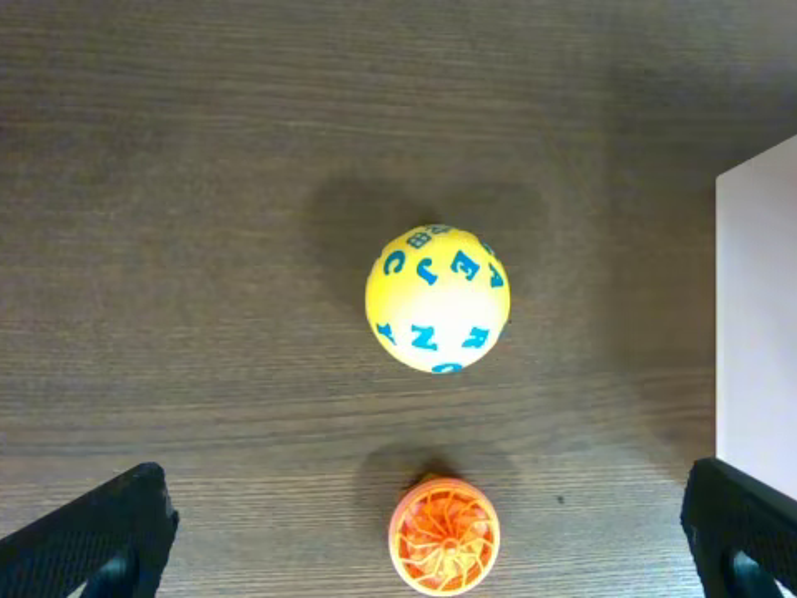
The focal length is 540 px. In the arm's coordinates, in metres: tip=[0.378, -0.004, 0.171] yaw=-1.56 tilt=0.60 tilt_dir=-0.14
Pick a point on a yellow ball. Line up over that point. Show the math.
Yellow ball: pixel (437, 288)
Going straight down, the gripper lands at: (394, 415)
Offset right in the image ≈ 0.015 m
Offset up in the image ≈ 0.055 m
Image right, in the arm's axes = (cos(yaw), sin(yaw)) = (cos(-1.56), sin(-1.56)) = (0.011, -1.000)
Image up, in the arm's axes = (-sin(yaw), cos(yaw)) = (1.000, 0.011)
Move = offset right × image right + offset up × image up = 0.015 × (0.011, -1.000) + 0.055 × (1.000, 0.011) = (0.055, -0.014) m
New position = tip + move = (0.378, -0.004) + (0.055, -0.014) = (0.433, -0.018) m
Distance to move = √(0.055² + (-0.014)²) = 0.057 m
Lined up already (within 0.02 m)? 0.057 ≥ 0.02, so no
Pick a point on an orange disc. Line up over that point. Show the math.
Orange disc: pixel (444, 534)
Going straight down, the gripper lands at: (394, 415)
Offset right in the image ≈ 0.023 m
Offset up in the image ≈ -0.051 m
Image right, in the arm's axes = (cos(yaw), sin(yaw)) = (cos(-1.56), sin(-1.56)) = (0.011, -1.000)
Image up, in the arm's axes = (-sin(yaw), cos(yaw)) = (1.000, 0.011)
Move = offset right × image right + offset up × image up = 0.023 × (0.011, -1.000) + (-0.051) × (1.000, 0.011) = (-0.051, -0.024) m
New position = tip + move = (0.378, -0.004) + (-0.051, -0.024) = (0.327, -0.028) m
Distance to move = √((-0.051)² + (-0.024)²) = 0.056 m
Lined up already (within 0.02 m)? 0.056 ≥ 0.02, so no
